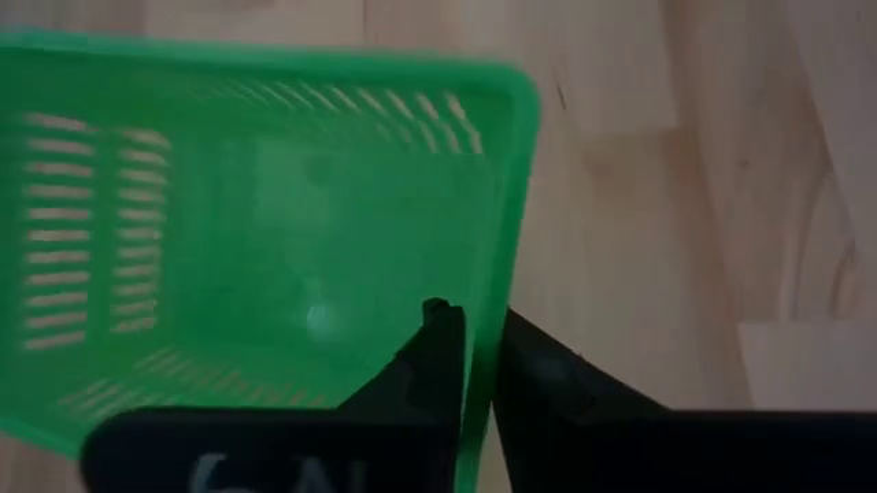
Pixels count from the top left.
Give me the fingertip distance to the green basket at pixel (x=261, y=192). Use cm. No need to be exact. Leave out the unit.
11
